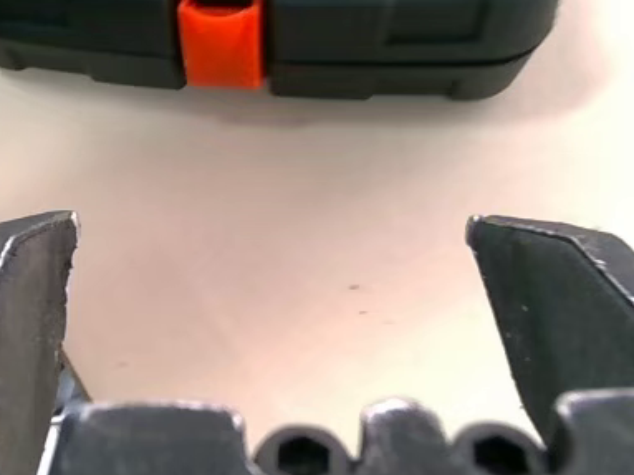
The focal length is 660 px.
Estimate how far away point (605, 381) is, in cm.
7.1
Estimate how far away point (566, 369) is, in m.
0.079
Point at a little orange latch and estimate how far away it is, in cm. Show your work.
Pixel: (219, 35)
Opposite edges: (181, 40), (260, 40)
Size in pixels = 260 - 181 = 79 px
Real size ~ 2.8 cm
Depth = focal length * real size / size in pixels = 660 * 2.8 / 79 = 23.4 cm
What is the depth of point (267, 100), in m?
0.258
